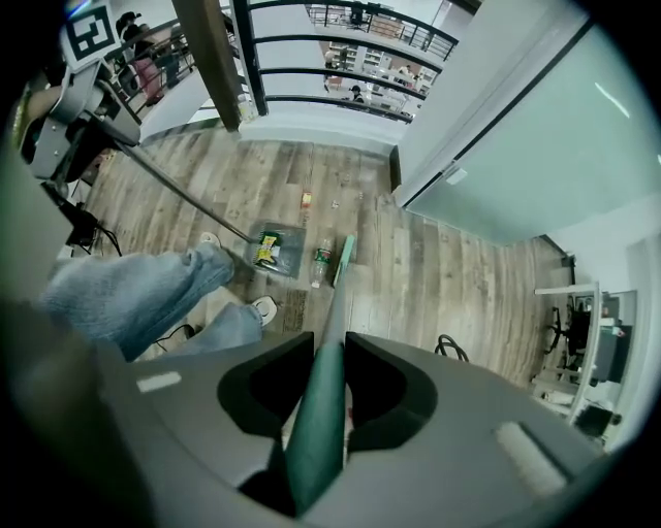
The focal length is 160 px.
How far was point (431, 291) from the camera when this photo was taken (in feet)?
2.704

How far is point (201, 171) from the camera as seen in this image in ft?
2.631

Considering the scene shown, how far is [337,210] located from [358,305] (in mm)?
522

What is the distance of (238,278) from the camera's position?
72.9cm

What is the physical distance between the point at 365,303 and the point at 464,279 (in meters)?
0.739

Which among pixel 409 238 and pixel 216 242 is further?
pixel 409 238

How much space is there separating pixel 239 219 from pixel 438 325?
1.315m

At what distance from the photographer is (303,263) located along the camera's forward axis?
77.6cm

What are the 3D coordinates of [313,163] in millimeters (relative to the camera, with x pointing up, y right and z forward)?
(602, -105, 881)

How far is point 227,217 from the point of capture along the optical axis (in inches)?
30.48

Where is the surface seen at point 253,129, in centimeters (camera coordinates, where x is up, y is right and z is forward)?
(87.0, -51.1, 79.8)

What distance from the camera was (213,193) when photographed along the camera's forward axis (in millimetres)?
787

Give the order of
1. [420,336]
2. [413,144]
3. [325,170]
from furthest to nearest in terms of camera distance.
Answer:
[325,170], [420,336], [413,144]

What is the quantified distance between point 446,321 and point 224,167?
1728 mm

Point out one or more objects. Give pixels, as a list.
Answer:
- green broom handle (316,413)
- long grey tube handle (175,186)

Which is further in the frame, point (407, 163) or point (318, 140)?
point (318, 140)

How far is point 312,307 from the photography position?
745 millimetres

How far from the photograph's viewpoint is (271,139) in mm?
888
